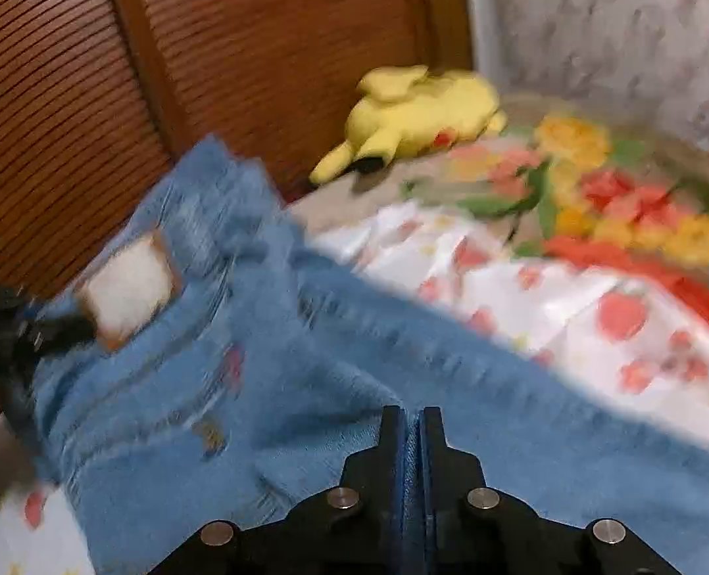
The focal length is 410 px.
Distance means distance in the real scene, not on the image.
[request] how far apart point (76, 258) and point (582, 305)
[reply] Approximately 85.1 cm.
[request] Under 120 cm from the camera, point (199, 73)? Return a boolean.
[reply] True
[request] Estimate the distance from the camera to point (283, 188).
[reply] Approximately 91.0 cm.
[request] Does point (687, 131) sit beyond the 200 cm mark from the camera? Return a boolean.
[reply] False
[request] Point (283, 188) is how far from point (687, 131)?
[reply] Approximately 149.8 cm.
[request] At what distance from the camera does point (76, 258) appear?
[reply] Approximately 68.6 cm.
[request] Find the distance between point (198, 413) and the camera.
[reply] Approximately 18.7 cm.
